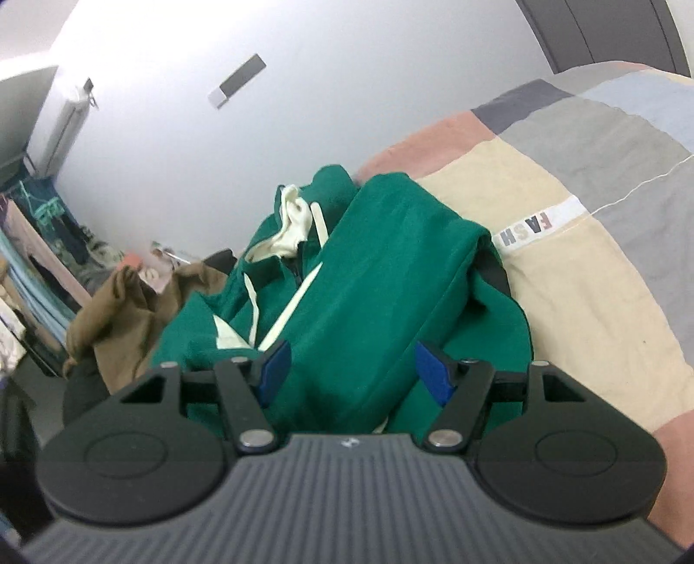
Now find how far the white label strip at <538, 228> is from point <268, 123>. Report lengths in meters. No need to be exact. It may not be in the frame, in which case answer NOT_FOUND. 1.56
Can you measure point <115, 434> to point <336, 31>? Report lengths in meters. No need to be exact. 1.67
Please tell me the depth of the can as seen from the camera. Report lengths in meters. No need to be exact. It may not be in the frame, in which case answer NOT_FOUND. NOT_FOUND
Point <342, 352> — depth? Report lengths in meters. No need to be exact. 0.25
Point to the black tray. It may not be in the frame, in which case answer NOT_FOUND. NOT_FOUND
